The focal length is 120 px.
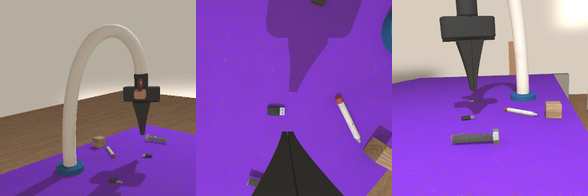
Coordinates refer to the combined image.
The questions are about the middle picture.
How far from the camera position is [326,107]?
231 mm

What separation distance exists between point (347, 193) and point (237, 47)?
1.201 ft

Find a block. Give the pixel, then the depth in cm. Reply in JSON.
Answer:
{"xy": [382, 153], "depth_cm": 21.9}

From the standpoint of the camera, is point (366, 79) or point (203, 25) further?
point (366, 79)

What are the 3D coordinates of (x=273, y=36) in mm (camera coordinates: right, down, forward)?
(-36, -104, 199)

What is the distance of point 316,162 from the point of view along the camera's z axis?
247 mm

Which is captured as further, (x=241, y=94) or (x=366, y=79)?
(x=366, y=79)

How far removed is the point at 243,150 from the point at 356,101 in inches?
9.30

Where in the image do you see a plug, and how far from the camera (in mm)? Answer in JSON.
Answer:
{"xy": [275, 110], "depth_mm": 212}

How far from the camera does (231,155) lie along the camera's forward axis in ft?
0.73

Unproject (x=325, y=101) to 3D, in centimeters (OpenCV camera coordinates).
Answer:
(5.9, 0.6, 22.8)

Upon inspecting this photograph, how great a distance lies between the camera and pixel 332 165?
252 millimetres

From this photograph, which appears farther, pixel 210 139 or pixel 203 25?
pixel 210 139

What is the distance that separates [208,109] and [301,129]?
0.18 metres

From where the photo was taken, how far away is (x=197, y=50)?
0.19 meters

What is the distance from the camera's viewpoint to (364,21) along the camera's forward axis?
0.21 meters

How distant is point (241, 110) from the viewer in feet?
0.70

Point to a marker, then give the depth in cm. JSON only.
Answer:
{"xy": [348, 118], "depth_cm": 22.7}

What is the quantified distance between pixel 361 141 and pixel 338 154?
5.3cm

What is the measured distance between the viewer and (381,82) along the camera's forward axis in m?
0.23
